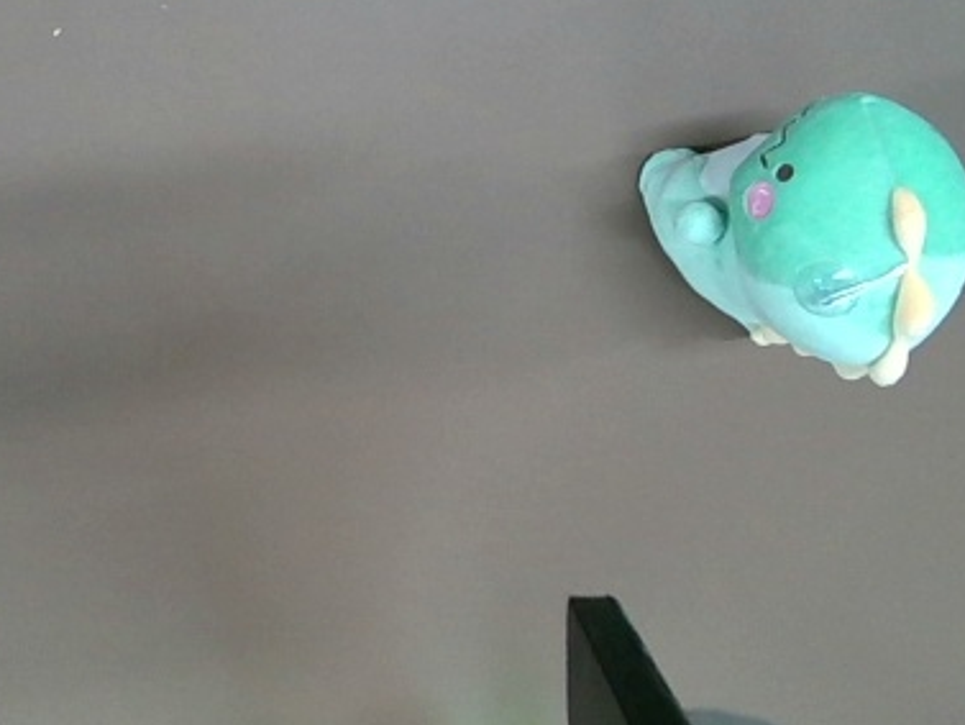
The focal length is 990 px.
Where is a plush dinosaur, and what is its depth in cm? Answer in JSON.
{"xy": [828, 229], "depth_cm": 42.9}
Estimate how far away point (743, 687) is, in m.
0.684
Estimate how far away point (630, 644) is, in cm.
13.1
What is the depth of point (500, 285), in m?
0.609
